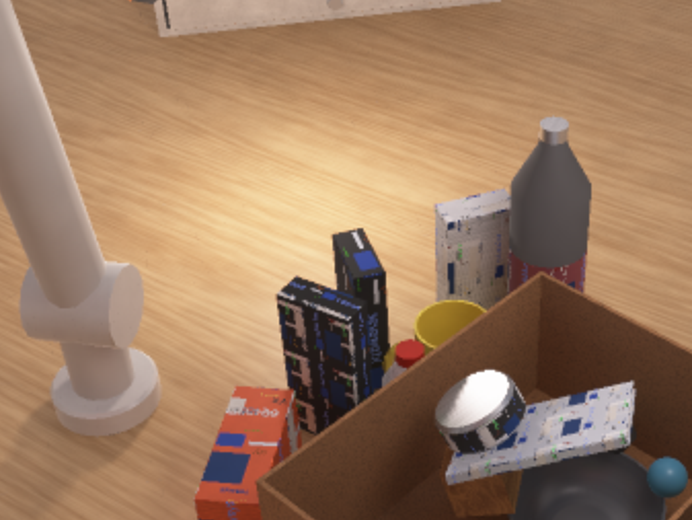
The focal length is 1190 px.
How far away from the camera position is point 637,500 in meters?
1.188

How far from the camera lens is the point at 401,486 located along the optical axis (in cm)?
122.7

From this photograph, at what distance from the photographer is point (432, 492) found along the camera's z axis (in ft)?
4.076

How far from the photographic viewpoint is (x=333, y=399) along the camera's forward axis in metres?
1.268

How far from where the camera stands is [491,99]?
6.193ft

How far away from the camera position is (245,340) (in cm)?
146.2

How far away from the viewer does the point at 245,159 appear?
1.789 metres

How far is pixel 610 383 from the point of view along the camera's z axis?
1.252 meters

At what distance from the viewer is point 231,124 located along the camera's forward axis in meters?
1.872
